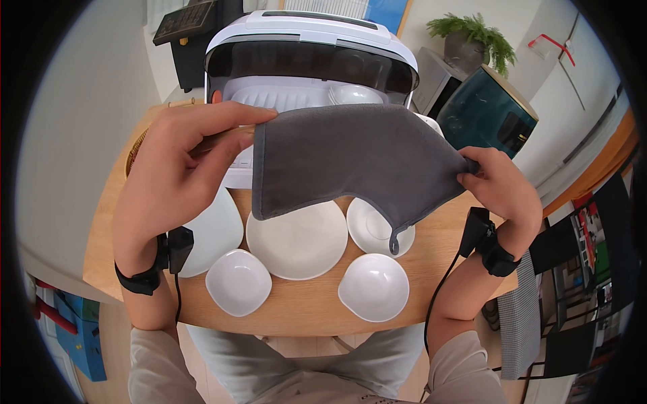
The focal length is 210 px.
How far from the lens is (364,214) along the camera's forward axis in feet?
1.31

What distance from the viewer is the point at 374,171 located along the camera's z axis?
0.26 meters

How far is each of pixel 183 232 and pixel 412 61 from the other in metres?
0.40

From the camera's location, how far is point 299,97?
18.13 inches

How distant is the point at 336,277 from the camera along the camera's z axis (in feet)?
1.11

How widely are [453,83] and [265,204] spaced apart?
77.4 cm

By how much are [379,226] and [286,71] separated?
46.0cm

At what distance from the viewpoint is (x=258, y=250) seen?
0.32 m

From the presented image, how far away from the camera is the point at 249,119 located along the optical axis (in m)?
0.13

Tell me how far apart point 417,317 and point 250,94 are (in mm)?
622

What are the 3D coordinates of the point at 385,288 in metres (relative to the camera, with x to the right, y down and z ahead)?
(0.087, 0.131, 0.307)

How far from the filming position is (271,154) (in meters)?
0.16

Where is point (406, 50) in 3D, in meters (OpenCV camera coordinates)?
(0.124, -0.260, 0.252)

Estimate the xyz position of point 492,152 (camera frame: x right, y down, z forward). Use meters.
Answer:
(0.180, -0.061, 0.175)

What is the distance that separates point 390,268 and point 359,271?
2.11 inches

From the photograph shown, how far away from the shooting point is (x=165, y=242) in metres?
0.17

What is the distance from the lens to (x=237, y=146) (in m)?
0.14
